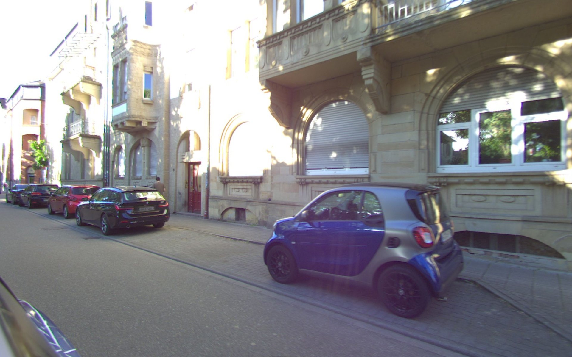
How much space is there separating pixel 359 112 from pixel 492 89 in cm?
282

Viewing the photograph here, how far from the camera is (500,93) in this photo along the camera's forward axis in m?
5.78

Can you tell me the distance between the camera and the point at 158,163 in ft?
47.5

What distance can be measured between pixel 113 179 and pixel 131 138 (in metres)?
4.26

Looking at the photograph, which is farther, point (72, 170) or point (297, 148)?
point (72, 170)

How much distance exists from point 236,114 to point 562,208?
935cm

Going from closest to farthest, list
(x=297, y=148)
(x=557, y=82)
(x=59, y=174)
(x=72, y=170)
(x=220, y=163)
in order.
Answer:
1. (x=557, y=82)
2. (x=297, y=148)
3. (x=220, y=163)
4. (x=72, y=170)
5. (x=59, y=174)

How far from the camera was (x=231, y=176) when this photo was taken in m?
11.0

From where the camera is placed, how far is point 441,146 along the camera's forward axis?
6.48m

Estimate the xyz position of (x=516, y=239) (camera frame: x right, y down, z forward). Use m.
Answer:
(4.29, 1.09, 5.42)

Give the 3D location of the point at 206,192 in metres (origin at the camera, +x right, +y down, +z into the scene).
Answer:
(-3.08, 0.58, 12.11)

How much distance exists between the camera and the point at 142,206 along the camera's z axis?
29.6ft

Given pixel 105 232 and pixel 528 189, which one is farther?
pixel 105 232

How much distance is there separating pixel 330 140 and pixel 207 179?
5889 mm

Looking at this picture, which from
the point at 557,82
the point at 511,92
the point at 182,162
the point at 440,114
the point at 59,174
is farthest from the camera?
the point at 59,174

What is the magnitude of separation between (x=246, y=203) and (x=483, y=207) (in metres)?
7.02

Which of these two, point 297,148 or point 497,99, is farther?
point 297,148

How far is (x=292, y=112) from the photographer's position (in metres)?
8.88

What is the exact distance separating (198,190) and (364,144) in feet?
27.5

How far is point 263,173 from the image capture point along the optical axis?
10.1 metres

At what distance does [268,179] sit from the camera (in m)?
9.90

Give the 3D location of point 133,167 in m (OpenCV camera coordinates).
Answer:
(-8.35, -0.52, 16.77)

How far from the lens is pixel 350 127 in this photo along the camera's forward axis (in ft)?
25.9
